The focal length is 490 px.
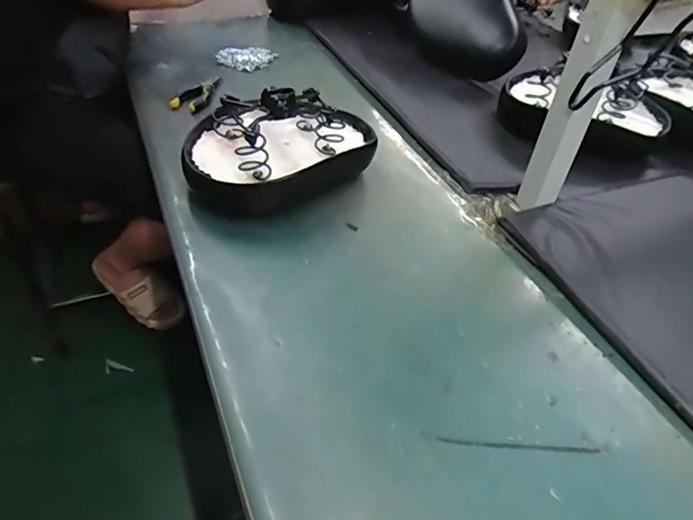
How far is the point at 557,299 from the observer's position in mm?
600

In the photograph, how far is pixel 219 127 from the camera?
2.380ft

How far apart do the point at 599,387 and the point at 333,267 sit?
13.10 inches

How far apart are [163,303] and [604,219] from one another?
1.023 meters

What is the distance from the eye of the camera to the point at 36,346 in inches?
53.14

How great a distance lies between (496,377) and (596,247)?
0.864 ft

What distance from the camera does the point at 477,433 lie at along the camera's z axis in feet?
1.538

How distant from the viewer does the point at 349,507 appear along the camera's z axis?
41.8 cm

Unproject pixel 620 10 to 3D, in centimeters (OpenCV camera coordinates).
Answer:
(30.5, -27.8, 53.4)

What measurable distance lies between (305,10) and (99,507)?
120.3cm

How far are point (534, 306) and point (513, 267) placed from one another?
0.234 feet

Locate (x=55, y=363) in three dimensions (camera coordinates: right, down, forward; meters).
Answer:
(-0.784, 0.278, 1.348)

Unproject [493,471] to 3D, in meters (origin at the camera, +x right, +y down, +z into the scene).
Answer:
(0.135, 0.193, 0.443)

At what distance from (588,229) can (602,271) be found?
8.4 cm

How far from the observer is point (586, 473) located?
0.447m

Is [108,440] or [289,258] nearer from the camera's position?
[289,258]

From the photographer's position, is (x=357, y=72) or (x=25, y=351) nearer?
(x=357, y=72)

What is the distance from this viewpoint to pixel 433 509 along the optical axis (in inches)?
16.51

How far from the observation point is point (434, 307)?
58.4 cm

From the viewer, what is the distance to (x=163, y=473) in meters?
1.086

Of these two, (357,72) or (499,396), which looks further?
(357,72)

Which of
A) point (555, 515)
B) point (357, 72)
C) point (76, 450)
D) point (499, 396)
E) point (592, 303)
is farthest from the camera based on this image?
point (76, 450)

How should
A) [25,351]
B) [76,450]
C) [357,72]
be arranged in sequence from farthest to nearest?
[25,351], [76,450], [357,72]
